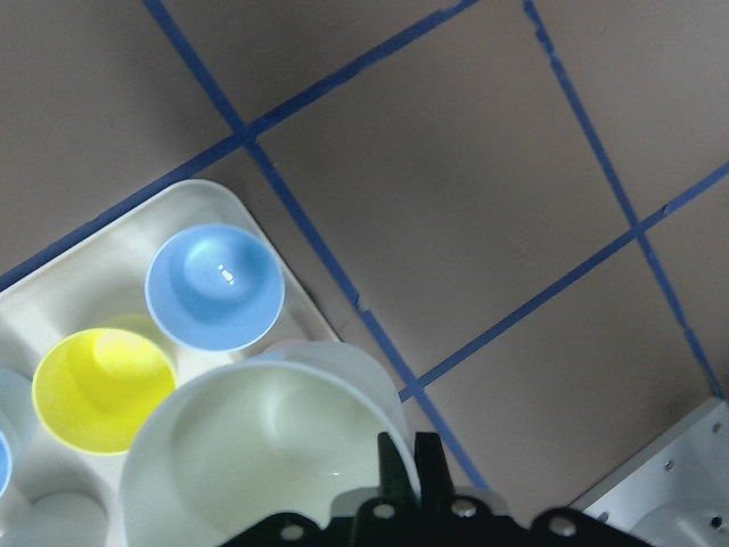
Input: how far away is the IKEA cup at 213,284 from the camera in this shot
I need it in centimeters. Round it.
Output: About 36 centimeters
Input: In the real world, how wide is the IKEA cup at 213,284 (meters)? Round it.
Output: About 0.09 meters
